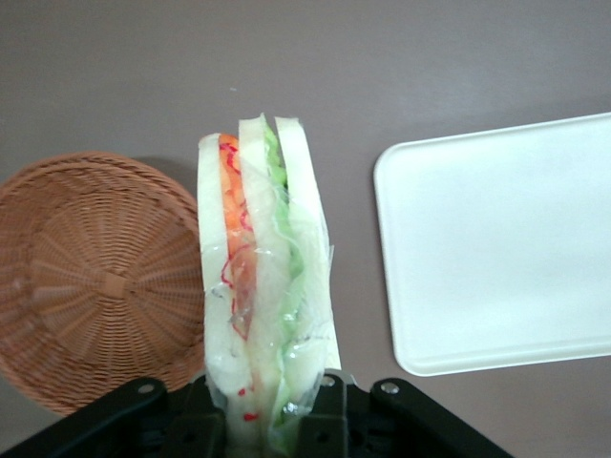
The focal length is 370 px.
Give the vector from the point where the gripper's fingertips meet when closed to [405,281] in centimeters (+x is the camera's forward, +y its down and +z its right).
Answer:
(25.4, 0.1, 12.2)

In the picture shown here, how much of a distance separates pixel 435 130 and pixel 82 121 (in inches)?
15.35

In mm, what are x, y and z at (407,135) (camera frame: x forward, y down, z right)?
(399, -107, 107)

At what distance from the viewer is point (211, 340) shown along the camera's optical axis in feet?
0.357

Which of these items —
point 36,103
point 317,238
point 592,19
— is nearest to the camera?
point 317,238

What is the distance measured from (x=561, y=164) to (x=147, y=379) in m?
0.442

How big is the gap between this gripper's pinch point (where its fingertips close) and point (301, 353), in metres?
0.059

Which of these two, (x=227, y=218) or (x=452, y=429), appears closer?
(x=452, y=429)

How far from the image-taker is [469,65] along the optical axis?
0.387 m

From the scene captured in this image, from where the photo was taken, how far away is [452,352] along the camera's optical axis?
42.6 centimetres

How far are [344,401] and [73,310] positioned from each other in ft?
1.424

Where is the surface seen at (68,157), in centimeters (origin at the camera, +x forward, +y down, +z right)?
(35.9, -7.4, -23.4)

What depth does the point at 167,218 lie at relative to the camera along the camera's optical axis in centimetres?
40.5

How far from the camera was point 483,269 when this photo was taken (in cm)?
41.2

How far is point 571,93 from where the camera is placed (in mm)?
386

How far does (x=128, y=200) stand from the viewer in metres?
0.405

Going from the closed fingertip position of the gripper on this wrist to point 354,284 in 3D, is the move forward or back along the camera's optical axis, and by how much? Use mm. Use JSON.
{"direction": "forward", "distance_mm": 260}

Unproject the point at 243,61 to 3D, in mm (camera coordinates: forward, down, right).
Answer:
(396, -185, -69)

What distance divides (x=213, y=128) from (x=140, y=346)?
26.6 cm

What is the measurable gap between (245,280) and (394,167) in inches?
12.51

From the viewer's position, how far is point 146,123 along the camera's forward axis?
16.09 inches

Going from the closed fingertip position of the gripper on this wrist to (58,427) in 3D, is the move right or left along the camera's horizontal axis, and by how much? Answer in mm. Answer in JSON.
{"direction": "left", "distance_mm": 52}

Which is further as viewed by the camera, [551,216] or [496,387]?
[496,387]

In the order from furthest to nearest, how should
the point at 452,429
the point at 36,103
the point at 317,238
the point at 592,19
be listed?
the point at 36,103 > the point at 592,19 > the point at 317,238 > the point at 452,429

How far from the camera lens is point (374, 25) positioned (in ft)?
1.265

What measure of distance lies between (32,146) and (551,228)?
1.925 ft

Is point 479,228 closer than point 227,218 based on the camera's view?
No
